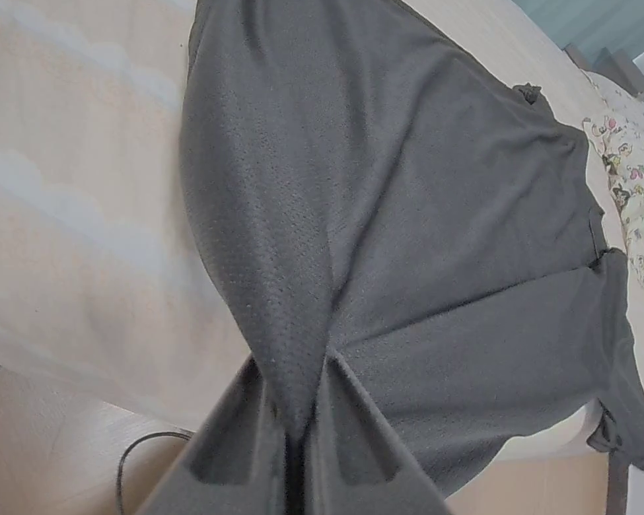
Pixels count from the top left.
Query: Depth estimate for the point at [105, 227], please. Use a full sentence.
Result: The estimated depth of the point at [105, 227] from the camera is 4.6 in.
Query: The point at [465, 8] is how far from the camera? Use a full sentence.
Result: The depth at the point at [465, 8] is 19.7 in.
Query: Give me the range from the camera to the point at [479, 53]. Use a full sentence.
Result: From the viewpoint of this photo, the point at [479, 53] is 16.4 in away.
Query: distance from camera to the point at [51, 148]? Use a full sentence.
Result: The point at [51, 148] has a depth from the camera of 4.3 in.
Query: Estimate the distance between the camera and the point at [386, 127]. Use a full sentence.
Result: The distance from the camera to the point at [386, 127] is 8.5 in.
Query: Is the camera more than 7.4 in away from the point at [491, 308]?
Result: yes
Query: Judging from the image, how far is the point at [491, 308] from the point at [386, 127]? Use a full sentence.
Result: The actual distance between the point at [491, 308] and the point at [386, 127] is close to 5.9 in.
